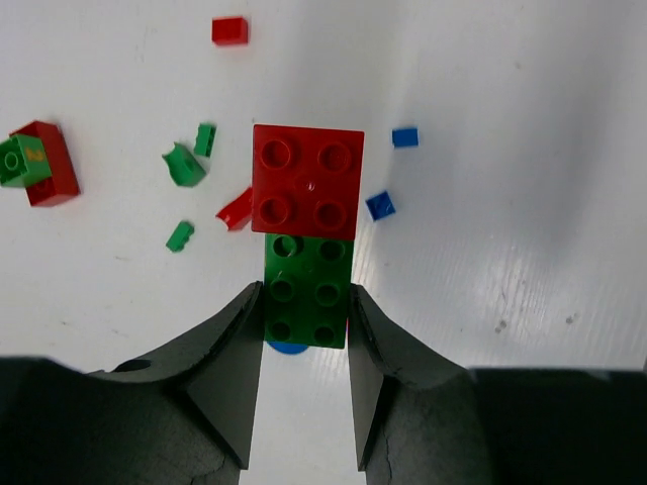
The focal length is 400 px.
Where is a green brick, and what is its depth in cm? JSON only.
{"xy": [306, 287], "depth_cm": 13.8}
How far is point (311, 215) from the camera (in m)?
0.116
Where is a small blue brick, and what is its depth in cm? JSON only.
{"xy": [405, 136], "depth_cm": 25.1}
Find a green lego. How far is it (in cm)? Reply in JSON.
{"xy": [23, 159], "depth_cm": 29.7}
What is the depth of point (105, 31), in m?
0.317
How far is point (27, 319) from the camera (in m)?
0.363
